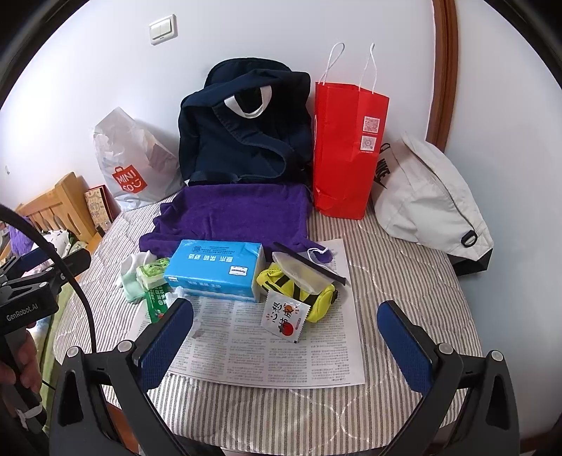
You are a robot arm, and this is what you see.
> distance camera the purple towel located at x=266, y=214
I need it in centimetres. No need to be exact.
The camera is 48 centimetres from the purple towel located at x=266, y=214.
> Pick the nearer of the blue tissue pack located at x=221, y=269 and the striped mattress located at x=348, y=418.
The striped mattress is closer to the camera.
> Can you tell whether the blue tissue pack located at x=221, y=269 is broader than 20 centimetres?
No
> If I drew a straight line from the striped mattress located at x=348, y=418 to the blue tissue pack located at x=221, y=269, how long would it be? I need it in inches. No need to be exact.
11 inches
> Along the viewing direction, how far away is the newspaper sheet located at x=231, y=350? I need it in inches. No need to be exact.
Close to 11 inches.
